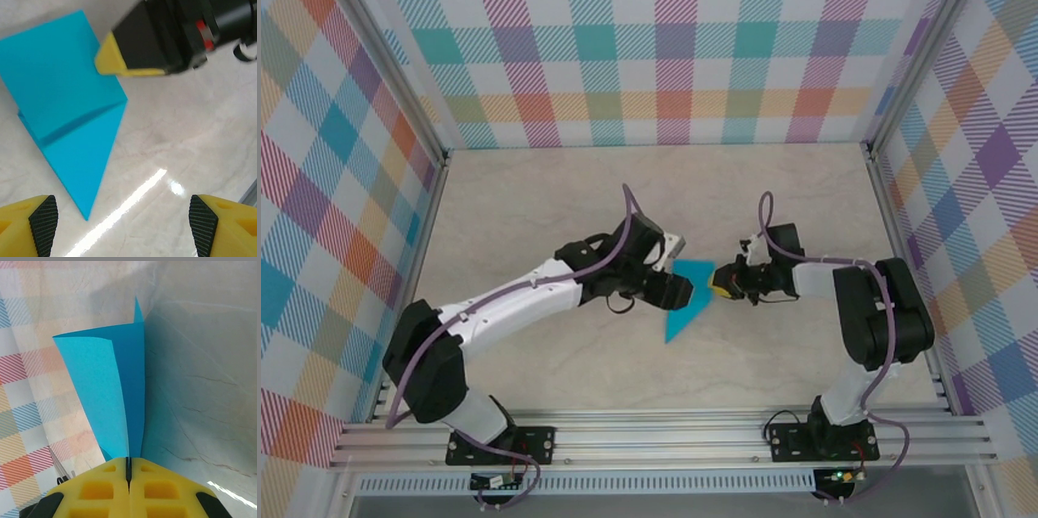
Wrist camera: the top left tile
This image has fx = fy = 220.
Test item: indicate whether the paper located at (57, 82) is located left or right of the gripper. left
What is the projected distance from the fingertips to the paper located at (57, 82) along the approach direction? Roughly 13.3cm.
